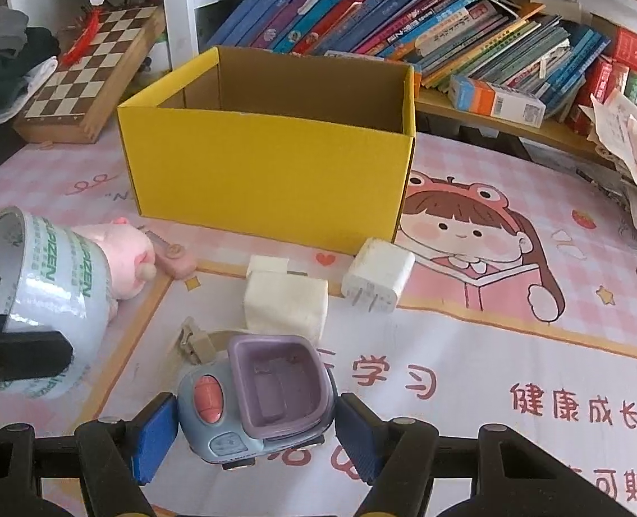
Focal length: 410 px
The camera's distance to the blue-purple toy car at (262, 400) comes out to 0.128 meters.
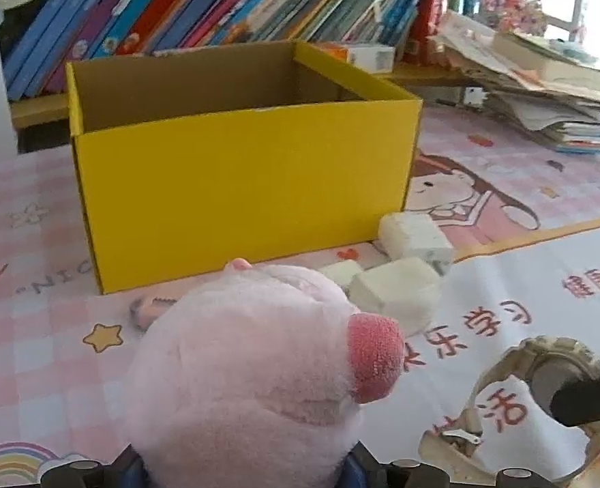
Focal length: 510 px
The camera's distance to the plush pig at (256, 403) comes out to 0.103 meters.
